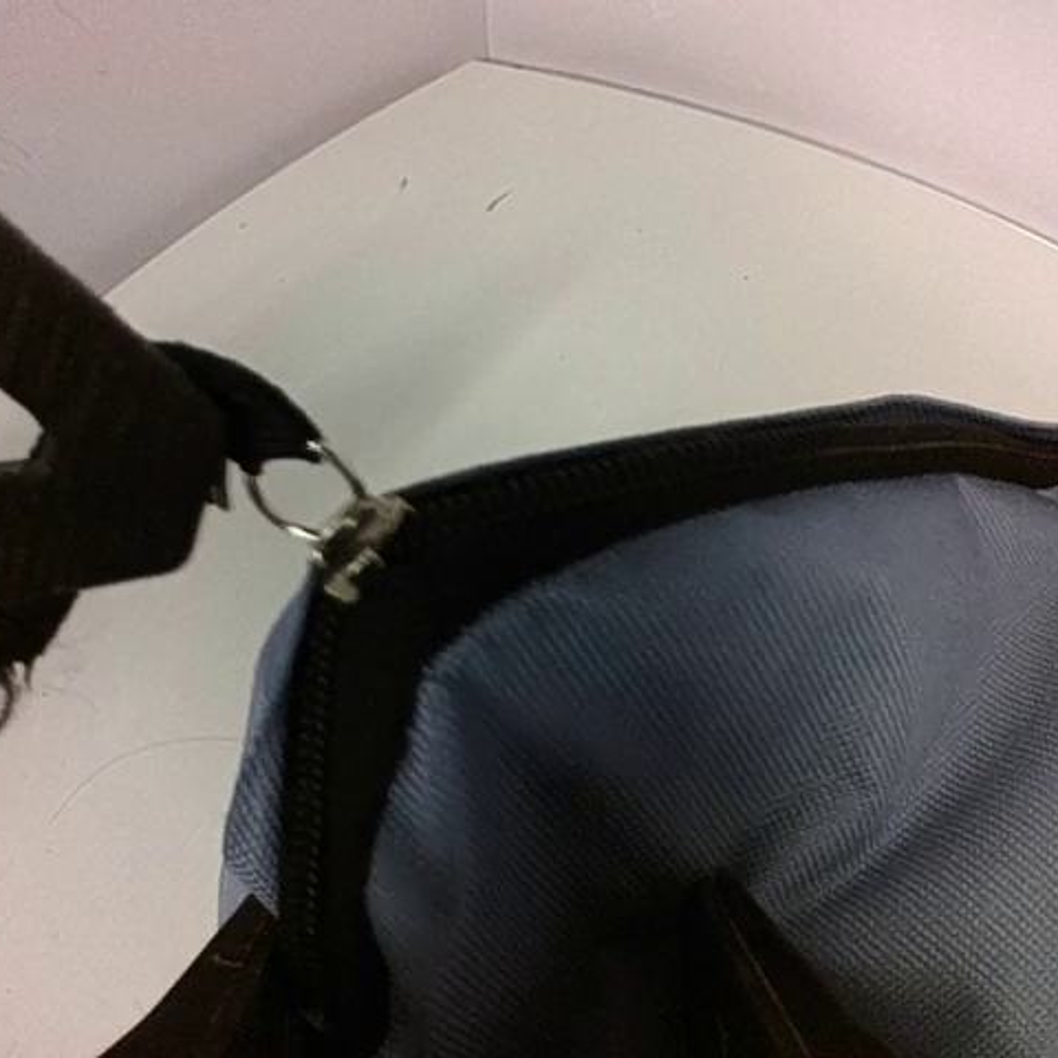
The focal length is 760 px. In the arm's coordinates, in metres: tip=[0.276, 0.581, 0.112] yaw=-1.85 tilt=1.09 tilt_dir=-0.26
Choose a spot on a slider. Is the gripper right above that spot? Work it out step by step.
Slider: at (355, 543)
Going straight down, the gripper lands at: (536, 910)
Gap right in the picture ~ -0.017 m
Gap up in the picture ~ 0.031 m
Picture right, in the arm's axes = (cos(yaw), sin(yaw)) = (cos(-1.85), sin(-1.85)) = (-0.276, -0.961)
Picture up, in the arm's axes = (-sin(yaw), cos(yaw)) = (0.961, -0.276)
Move = gap right * picture right + gap up * picture up = -0.017 * (-0.276, -0.961) + 0.031 * (0.961, -0.276) = (0.034, 0.008) m
New position = tip + move = (0.276, 0.581) + (0.034, 0.008) = (0.310, 0.589) m
Length of the move = sqrt(0.034**2 + 0.008**2) = 0.035 m
Lined up (within 0.02 m)? 0.035 >= 0.02, so no
